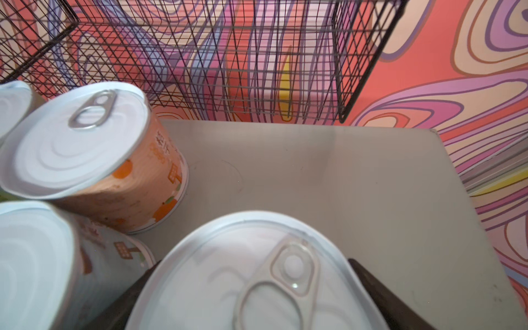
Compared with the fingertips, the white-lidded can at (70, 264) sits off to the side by 6.5 centimetres to the left.
